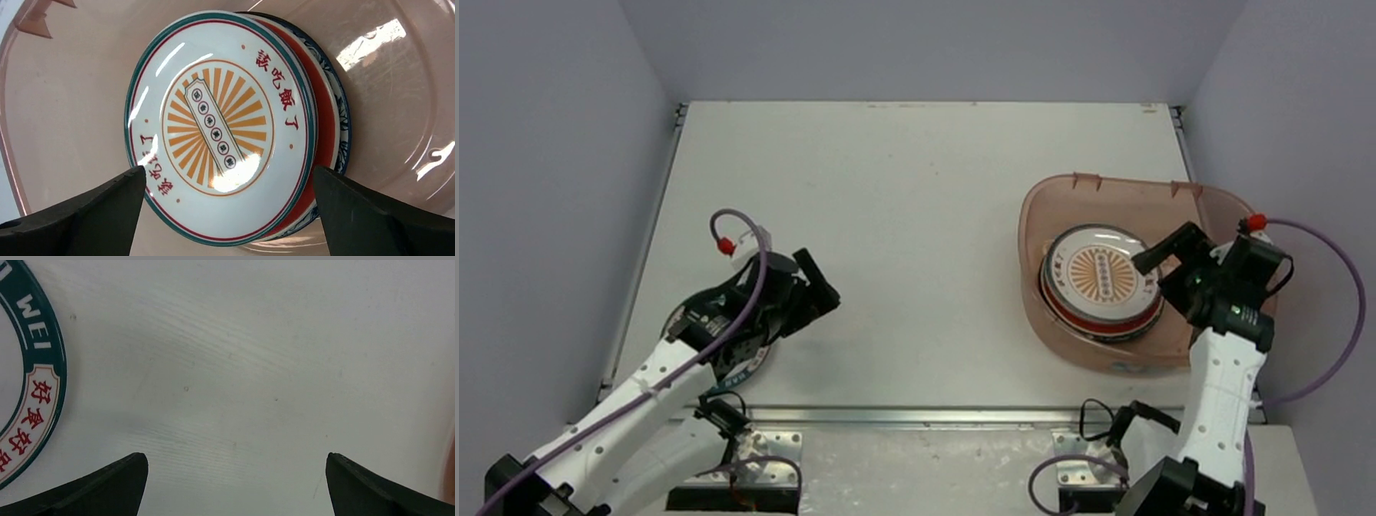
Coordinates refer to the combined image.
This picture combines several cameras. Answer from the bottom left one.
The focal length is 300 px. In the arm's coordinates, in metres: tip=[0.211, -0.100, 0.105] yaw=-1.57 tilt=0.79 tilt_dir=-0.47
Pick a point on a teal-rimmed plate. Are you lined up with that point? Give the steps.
Teal-rimmed plate: pixel (34, 384)
Where the gripper would land if it went straight down: (183, 422)
Offset right in the picture ≈ -0.099 m
Offset up in the picture ≈ 0.035 m
Picture right, in the arm's axes = (cos(yaw), sin(yaw)) = (cos(-1.57), sin(-1.57)) = (0.001, -1.000)
Picture up, in the arm's axes = (-sin(yaw), cos(yaw)) = (1.000, 0.001)
Move = offset right × picture right + offset up × picture up = -0.099 × (0.001, -1.000) + 0.035 × (1.000, 0.001) = (0.035, 0.099) m
New position = tip + move = (0.211, -0.100) + (0.035, 0.099) = (0.246, -0.001) m
Distance to move = √(0.035² + 0.099²) = 0.105 m
Lined up (within 0.02 m)? 0.105 ≥ 0.02, so no
